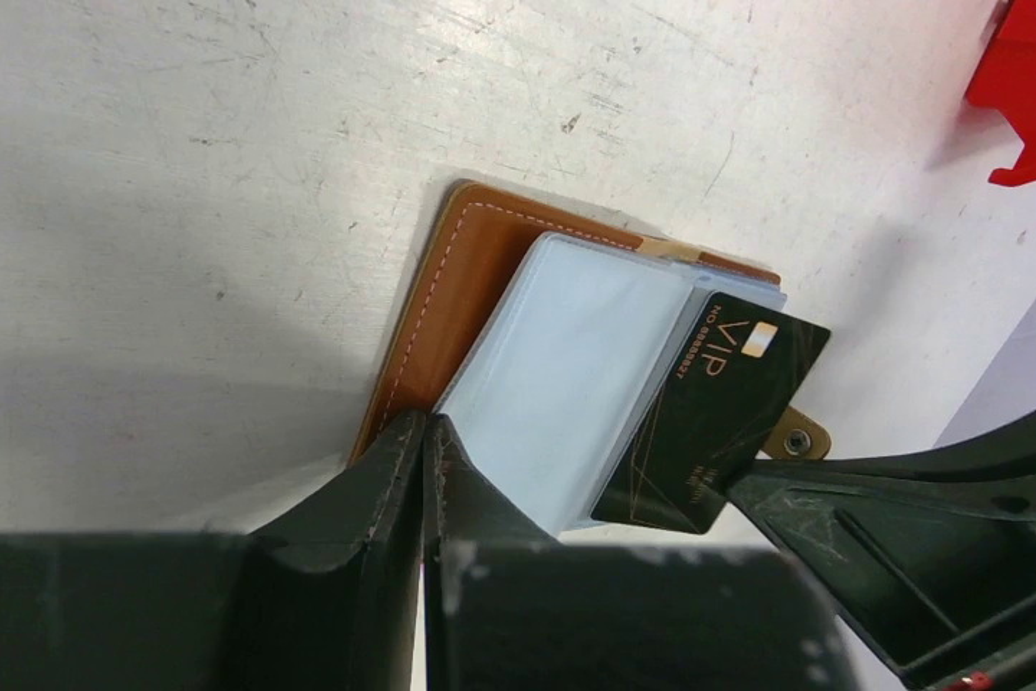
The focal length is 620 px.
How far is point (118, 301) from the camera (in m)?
0.101
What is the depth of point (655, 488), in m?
0.210
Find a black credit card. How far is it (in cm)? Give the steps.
Pixel: (750, 351)
Opposite edges: (653, 526), (773, 309)
Apparent size = √((773 − 653)² + (526 − 309)²) = 248 px
True size ≈ 8.4 cm
Distance = focal length × true size ÷ apparent size = 620 × 8.4 ÷ 248 = 21.0 cm
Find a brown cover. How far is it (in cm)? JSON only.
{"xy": [491, 223], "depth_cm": 13.3}
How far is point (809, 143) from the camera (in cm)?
19.9
